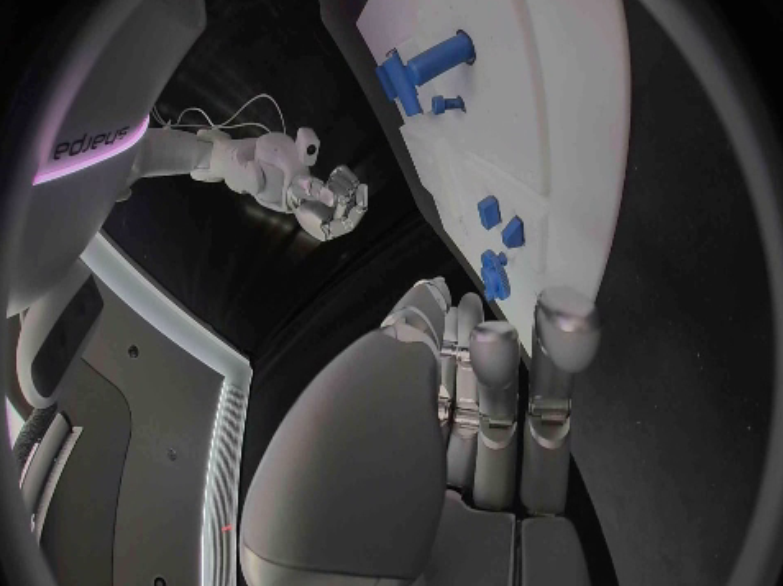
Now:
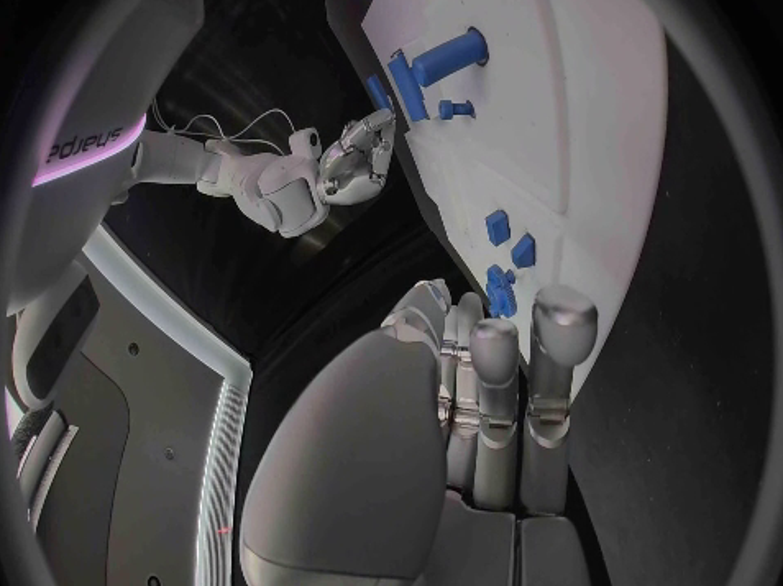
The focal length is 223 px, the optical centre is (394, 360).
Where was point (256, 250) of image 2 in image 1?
[254, 248]
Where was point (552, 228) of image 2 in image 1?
[537, 209]
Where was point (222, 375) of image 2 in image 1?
[222, 373]
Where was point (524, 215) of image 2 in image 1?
[512, 199]
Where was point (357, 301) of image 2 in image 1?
[355, 294]
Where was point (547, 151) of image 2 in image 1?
[530, 139]
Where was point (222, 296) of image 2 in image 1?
[220, 296]
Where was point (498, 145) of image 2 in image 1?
[486, 136]
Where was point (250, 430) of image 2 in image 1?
[251, 429]
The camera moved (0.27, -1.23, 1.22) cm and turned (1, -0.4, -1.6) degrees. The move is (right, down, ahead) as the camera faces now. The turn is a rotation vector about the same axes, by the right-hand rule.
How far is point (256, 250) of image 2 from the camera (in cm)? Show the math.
Same point in image 1: (254, 248)
Lens distortion: too large to triangulate
Estimated depth ≈ 84.3 cm
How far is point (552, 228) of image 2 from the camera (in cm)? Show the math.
Same point in image 1: (537, 209)
Lens distortion: too large to triangulate
Estimated depth ≈ 11.6 cm
